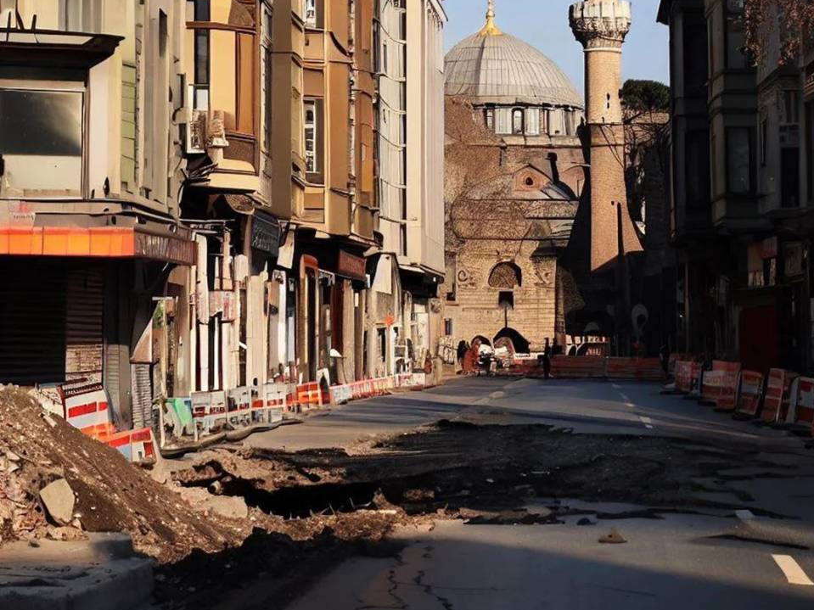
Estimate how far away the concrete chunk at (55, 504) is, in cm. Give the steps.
Endpoints: (50, 482), (70, 523)
Physical size ≈ 28.0 cm
Size in pixels = √((70 - 50)² + (523 - 482)²) = 46 px
Focal length ≈ 1730 px
Distance from the camera = focal length · physical size / size in pixels = 1730 · 28.0 / 46 = 1053.0 cm
